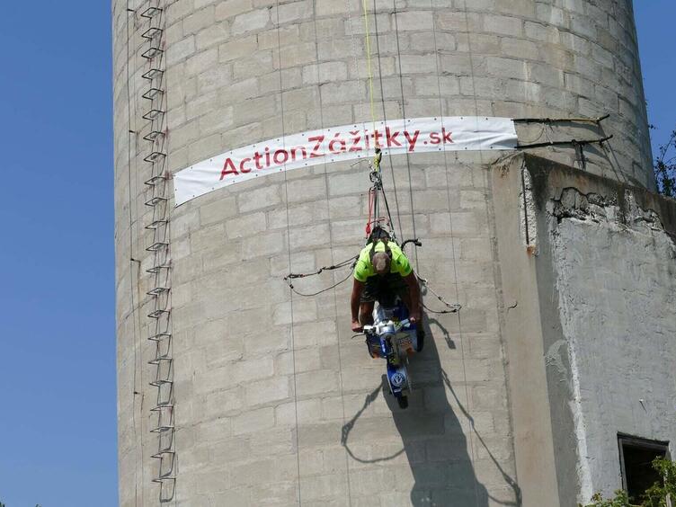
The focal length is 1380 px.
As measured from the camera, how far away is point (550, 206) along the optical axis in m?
16.5

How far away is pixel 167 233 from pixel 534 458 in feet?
18.4

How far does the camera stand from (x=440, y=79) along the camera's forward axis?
1707 centimetres

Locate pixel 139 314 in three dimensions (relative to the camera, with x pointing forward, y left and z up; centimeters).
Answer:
(1814, 261, -80)

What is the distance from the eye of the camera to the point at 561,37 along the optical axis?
18.0m

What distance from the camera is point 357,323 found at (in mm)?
15619

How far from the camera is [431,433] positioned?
15.6m

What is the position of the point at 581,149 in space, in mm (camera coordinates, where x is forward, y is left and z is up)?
(17753, -3127, 1335)

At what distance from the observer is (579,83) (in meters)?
18.1

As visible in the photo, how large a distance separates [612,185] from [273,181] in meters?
4.28

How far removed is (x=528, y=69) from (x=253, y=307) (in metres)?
4.66

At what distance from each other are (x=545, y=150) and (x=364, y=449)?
456 cm

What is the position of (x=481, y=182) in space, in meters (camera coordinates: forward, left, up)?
(16.79, -1.74, 0.87)

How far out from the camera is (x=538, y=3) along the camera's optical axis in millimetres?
18000

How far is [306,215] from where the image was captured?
54.5 feet

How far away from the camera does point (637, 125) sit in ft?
62.4

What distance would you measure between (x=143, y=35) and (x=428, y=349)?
622 cm

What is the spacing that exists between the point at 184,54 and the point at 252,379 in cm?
464
